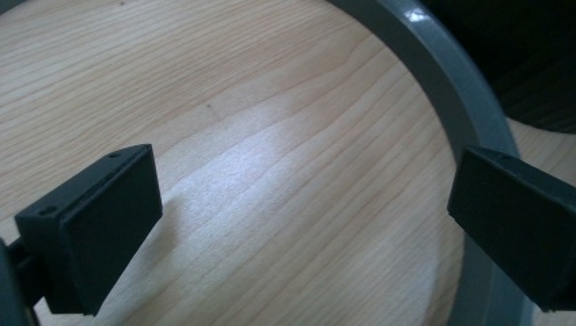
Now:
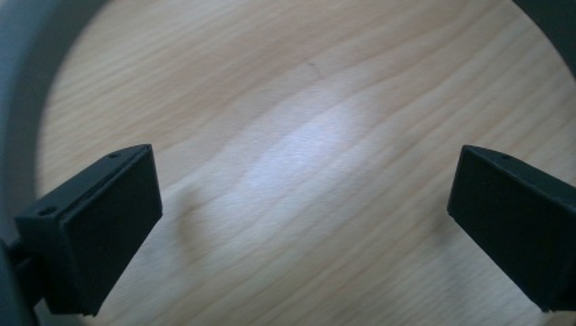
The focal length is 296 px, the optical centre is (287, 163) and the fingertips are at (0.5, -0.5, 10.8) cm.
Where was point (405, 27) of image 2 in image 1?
[299, 71]
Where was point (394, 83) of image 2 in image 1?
[290, 123]
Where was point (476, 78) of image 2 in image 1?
[362, 117]
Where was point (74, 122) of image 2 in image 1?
out of view
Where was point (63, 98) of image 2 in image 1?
out of view
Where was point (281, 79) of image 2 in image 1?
[177, 121]
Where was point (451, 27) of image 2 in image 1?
[341, 71]
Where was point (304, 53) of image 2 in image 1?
[202, 95]
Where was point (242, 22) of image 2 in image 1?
[137, 62]
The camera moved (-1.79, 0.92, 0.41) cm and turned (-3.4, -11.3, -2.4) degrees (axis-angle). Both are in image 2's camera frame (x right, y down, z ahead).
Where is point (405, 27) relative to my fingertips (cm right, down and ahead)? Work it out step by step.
Match in image 1: (299, 71)
Lens distortion: small
With the camera's turn undone = (299, 71) rotated by (3.4, 11.3, 2.4) degrees = (364, 50)
Disparity in x = 364 − 405 = -41 px
Pixels from centre = 364 − 287 = 77 px
Depth = (focal length × move right − pixels from centre × move ahead) / disparity = (296 × (-1.79) − 77 × 0.41) / (-41) = (-529.84 − 31.57) / (-41) = -561.41 / (-41) = 13.7 cm
Right of the camera = (x − centre x) × depth / focal length = (405 − 287) × 13.7 / 296 = 5.5 cm
Down from the camera = (y − centre y) × depth / focal length = (27 − 163) × 13.7 / 296 = -6.3 cm
Offset = (right, down, depth) − fingertips = (5.5, -6.3, 13.7) − (0.5, -0.5, 10.8) = (5.0, -5.8, 2.9) cm
Would closing now pinch that exact spot? no
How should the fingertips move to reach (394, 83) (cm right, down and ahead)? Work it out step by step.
Match in image 1: (290, 123)
Lens distortion: small
With the camera's turn undone = (290, 123) rotated by (3.4, 11.3, 2.4) degrees = (352, 105)
Disparity in x = 352 − 394 = -42 px
Pixels from centre = 352 − 287 = 65 px
Depth = (focal length × move right − pixels from centre × move ahead) / disparity = (296 × (-1.79) − 65 × 0.41) / (-42) = (-529.84 − 26.65) / (-42) = -556.49 / (-42) = 13.2 cm
Right of the camera = (x − centre x) × depth / focal length = (394 − 287) × 13.2 / 296 = 4.8 cm
Down from the camera = (y − centre y) × depth / focal length = (83 − 163) × 13.2 / 296 = -3.6 cm
Offset = (right, down, depth) − fingertips = (4.8, -3.6, 13.2) − (0.5, -0.5, 10.8) = (4.3, -3.1, 2.4) cm
Would closing now pinch that exact spot? no
